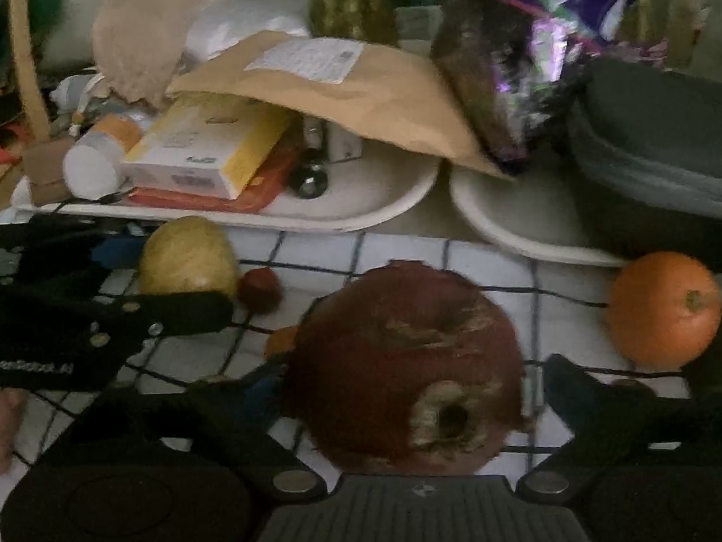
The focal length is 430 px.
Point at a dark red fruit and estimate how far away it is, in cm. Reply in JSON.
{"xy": [407, 366], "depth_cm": 10.4}
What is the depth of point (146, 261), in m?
0.164
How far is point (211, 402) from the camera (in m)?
0.077
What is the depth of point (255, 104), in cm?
27.3
